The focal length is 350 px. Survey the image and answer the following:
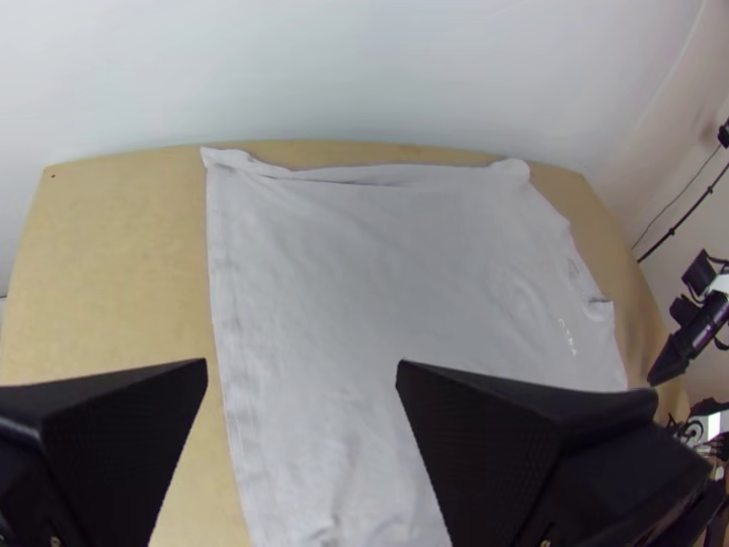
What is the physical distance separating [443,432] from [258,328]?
278 millimetres

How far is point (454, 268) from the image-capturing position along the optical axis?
0.46 metres

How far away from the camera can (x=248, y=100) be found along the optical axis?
0.43 metres

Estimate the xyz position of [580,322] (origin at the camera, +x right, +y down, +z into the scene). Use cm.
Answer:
(36.2, 7.7, 49.5)

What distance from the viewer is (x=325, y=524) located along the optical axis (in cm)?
25.1

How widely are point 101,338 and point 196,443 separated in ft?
0.46

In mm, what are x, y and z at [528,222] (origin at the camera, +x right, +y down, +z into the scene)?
(298, -90, 578)

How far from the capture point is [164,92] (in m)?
0.36

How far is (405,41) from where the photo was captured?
0.42m

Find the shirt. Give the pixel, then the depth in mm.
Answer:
[365, 275], 404 mm

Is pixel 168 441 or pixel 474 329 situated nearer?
pixel 168 441

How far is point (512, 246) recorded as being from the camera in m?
0.52

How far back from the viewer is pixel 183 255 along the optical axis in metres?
0.34

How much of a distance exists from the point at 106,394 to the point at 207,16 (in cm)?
42.6

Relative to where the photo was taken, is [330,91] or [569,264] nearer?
[330,91]

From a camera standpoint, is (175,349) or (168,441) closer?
(168,441)

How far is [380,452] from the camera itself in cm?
30.2

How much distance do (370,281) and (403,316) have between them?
5.6 centimetres
